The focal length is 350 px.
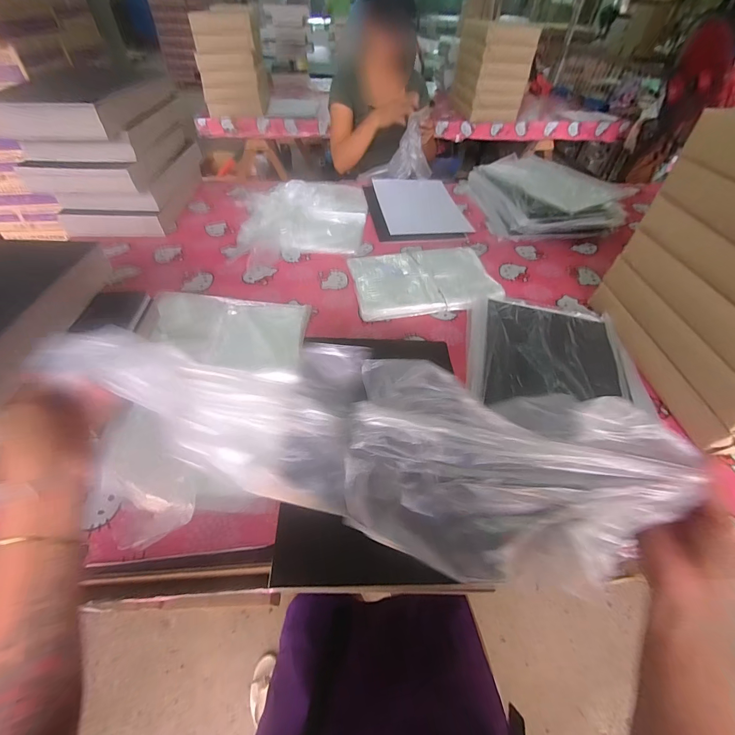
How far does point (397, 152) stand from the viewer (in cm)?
125.2

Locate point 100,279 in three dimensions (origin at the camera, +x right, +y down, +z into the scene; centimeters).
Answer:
(-45.6, -15.0, 59.7)

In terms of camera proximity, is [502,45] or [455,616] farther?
[502,45]

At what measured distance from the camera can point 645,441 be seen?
0.31 metres

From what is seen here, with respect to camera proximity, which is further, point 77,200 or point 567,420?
point 77,200

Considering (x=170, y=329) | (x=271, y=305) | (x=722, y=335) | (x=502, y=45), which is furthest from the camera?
(x=502, y=45)

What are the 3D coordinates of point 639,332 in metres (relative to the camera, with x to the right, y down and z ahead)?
(0.522, -0.068, 0.671)

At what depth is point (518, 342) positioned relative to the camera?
0.68 meters

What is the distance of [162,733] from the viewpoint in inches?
37.24

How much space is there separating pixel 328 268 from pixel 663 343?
708 mm

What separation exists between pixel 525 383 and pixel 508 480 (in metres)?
0.34

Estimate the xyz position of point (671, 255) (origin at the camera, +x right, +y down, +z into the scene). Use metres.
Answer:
(0.531, -0.195, 0.611)

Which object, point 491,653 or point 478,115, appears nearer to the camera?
point 491,653

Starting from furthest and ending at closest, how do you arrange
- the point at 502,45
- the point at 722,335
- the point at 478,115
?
the point at 478,115 > the point at 502,45 > the point at 722,335

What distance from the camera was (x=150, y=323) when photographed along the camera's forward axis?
24.02 inches

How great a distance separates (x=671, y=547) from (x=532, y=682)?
3.714 ft

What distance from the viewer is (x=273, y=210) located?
1.01 meters

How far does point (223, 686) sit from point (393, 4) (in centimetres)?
210.1

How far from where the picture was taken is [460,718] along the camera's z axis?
45.3 centimetres

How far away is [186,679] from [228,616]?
0.17 m

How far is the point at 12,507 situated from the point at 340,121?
144.5cm

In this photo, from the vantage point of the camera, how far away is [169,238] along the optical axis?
3.177ft

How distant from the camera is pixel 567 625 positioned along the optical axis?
44.82 inches
